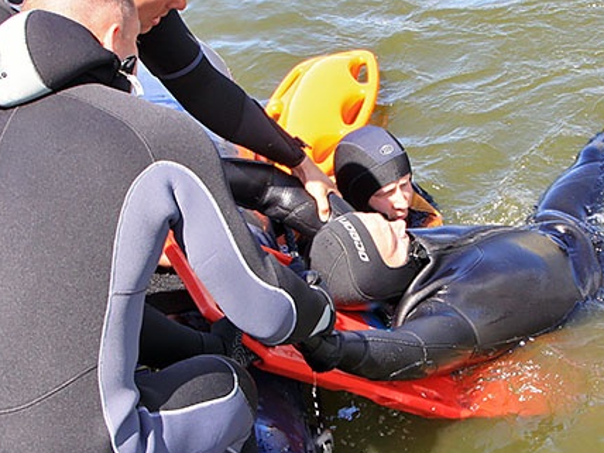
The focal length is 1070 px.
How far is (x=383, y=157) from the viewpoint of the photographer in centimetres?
403

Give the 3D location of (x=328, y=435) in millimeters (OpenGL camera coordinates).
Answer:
(86, -676, -3483)

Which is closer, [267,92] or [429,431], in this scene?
[429,431]

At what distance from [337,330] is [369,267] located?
1.38 feet

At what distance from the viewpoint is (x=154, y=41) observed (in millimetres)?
3898

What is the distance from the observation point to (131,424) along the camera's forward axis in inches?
96.6

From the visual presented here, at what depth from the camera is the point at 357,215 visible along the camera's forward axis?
12.6 feet

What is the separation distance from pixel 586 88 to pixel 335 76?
1.42m

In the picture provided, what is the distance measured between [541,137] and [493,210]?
2.08 ft

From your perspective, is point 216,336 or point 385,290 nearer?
point 216,336

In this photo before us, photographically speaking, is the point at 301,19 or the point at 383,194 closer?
the point at 383,194

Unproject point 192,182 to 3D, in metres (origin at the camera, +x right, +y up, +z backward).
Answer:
(-0.24, 0.10, -2.41)

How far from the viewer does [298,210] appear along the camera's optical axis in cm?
418

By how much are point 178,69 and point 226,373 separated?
1564 millimetres

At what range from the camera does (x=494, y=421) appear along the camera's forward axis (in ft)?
12.4

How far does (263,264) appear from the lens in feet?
8.71

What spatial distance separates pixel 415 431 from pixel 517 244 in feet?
2.65

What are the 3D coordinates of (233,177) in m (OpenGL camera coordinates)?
(-0.26, 0.19, -4.12)

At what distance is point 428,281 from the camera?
156 inches

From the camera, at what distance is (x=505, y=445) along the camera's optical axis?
3.70 m

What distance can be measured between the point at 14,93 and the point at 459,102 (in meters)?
3.65

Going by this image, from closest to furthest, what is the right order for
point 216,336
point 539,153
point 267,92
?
1. point 216,336
2. point 539,153
3. point 267,92

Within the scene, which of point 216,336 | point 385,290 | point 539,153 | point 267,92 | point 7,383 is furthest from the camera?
point 267,92
